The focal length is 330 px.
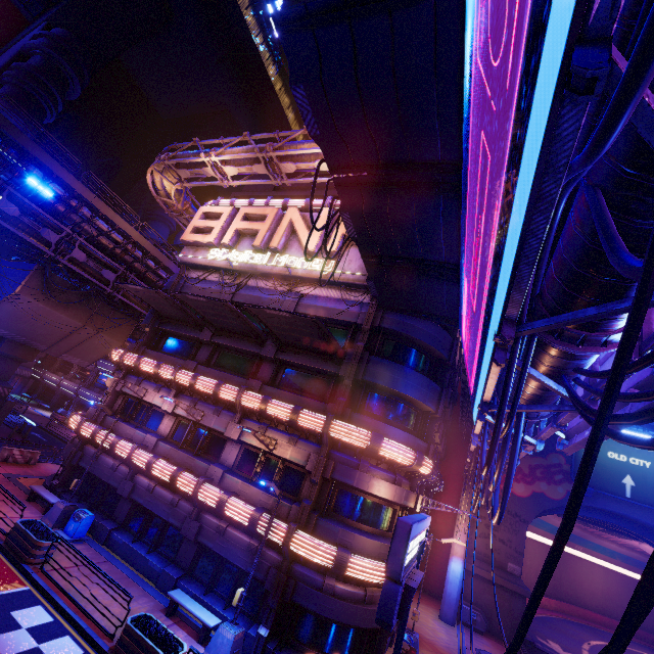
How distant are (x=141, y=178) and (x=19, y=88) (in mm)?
26690

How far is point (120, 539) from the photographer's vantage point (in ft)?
54.2

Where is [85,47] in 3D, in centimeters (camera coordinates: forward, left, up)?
(5216, 3855, 4458)

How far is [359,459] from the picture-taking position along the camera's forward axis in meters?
15.0

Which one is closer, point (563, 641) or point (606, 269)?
point (606, 269)

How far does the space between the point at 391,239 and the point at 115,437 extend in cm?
1837

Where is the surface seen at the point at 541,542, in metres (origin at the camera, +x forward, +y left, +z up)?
(46.84, -30.67, -30.81)

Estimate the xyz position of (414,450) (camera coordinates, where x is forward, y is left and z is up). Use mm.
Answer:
(15211, -4064, -5728)

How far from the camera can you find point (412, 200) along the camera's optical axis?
10250 millimetres

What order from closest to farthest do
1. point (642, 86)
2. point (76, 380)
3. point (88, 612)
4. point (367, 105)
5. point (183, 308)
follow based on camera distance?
point (642, 86), point (367, 105), point (88, 612), point (183, 308), point (76, 380)

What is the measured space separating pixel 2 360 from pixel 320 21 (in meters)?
36.9

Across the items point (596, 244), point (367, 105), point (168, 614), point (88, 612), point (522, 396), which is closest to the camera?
point (596, 244)

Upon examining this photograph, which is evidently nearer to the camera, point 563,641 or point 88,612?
point 88,612

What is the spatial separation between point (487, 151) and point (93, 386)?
58550 mm

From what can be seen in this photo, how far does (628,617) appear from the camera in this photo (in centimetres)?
103

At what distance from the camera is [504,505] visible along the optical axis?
31.0 feet

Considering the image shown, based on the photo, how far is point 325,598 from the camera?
42.2 ft

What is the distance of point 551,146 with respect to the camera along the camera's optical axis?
9.26ft

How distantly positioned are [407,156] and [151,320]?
68.1ft

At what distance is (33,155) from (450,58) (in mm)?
26669

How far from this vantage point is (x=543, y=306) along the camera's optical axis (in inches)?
219

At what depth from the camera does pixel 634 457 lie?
1087 inches

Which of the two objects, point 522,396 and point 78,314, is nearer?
point 522,396
